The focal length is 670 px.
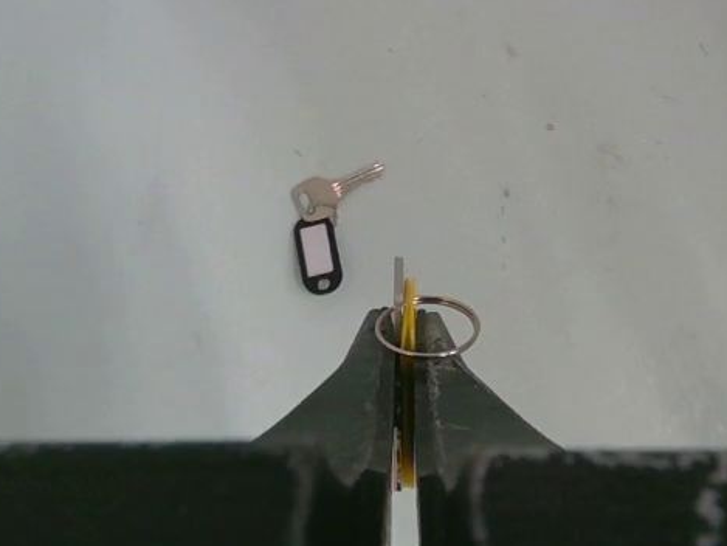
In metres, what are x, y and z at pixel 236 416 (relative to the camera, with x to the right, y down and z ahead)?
(-0.066, 0.076, 0.362)

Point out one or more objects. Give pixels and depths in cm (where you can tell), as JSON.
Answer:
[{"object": "yellow-tagged key", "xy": [410, 303]}, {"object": "black tag", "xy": [321, 250], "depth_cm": 36.8}, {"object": "small split ring", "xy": [453, 332]}]

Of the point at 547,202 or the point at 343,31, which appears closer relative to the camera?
the point at 547,202

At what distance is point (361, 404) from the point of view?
0.093 metres

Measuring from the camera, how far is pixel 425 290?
36.5 cm

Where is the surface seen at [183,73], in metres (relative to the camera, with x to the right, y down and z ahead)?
(-0.105, -0.117, 0.396)

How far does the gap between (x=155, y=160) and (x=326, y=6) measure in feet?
0.444

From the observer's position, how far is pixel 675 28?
37.7 centimetres

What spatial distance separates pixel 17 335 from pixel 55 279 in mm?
35

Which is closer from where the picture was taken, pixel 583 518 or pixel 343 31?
pixel 583 518

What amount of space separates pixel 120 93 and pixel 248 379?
0.183 metres

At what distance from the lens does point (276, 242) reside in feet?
1.232

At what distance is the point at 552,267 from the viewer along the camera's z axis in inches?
14.23

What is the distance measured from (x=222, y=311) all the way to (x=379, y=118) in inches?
5.48

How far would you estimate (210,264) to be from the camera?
377mm

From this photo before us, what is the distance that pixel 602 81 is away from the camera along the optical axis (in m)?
0.376

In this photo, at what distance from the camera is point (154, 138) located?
391 mm
